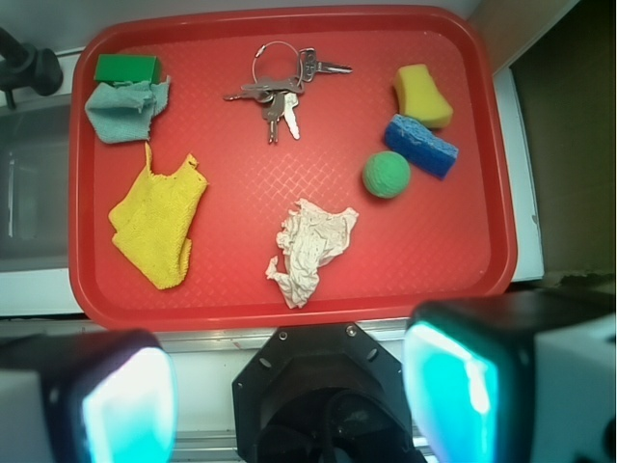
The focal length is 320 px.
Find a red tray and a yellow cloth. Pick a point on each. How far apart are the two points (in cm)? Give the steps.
Red tray: pixel (438, 241), depth ≈ 29.7 cm
Yellow cloth: pixel (150, 221), depth ≈ 28.7 cm
Offset in the image plane ≈ 26.7 cm
Depth offset = 29.7 - 28.7 = 1.0 cm
Total distance = √(offset in the image plane² + depth offset²) = √(26.7² + 1.0²) = 26.7 cm
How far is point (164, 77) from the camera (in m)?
0.31
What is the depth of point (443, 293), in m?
0.29
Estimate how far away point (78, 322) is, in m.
0.30
